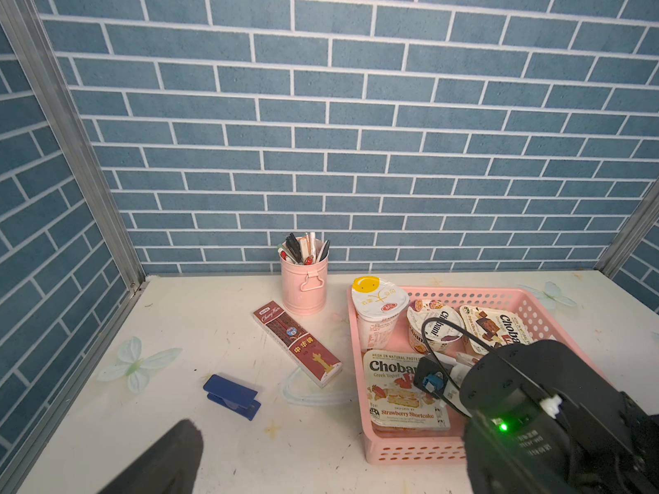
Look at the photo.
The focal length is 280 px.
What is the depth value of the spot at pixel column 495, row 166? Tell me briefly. 585 millimetres.
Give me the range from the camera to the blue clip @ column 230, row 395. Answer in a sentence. The camera is 379 millimetres from the blue clip @ column 230, row 395.
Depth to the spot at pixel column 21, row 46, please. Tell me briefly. Roughly 415 millimetres from the viewpoint.
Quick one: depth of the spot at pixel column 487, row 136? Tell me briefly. Around 553 millimetres.
